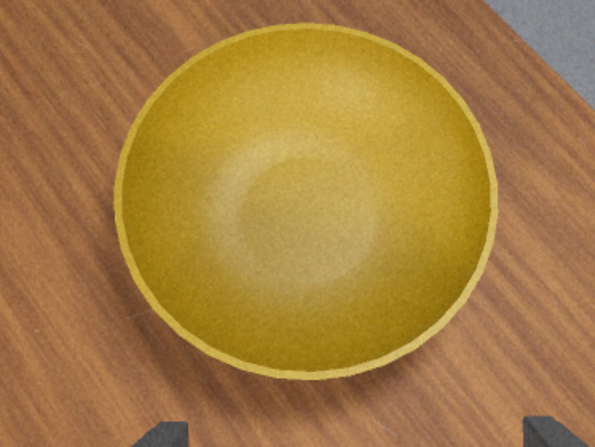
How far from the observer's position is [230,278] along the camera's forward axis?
31.3 centimetres

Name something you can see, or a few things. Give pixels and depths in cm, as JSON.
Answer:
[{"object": "bowl", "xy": [305, 201], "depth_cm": 32.7}]

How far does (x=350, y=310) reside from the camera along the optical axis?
0.306 metres

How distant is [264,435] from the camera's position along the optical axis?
297 mm

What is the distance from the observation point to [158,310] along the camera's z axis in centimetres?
26.8

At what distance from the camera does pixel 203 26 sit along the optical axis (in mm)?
364

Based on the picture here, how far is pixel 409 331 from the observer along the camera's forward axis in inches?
10.98
